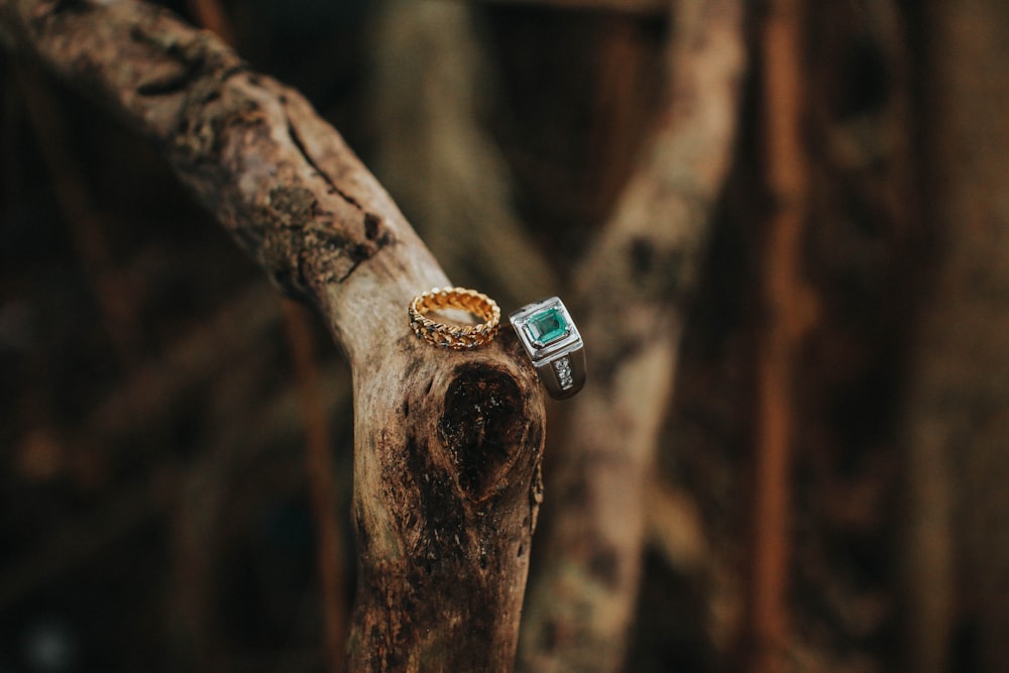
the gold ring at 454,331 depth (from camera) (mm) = 212
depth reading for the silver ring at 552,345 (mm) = 233
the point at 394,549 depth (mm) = 208
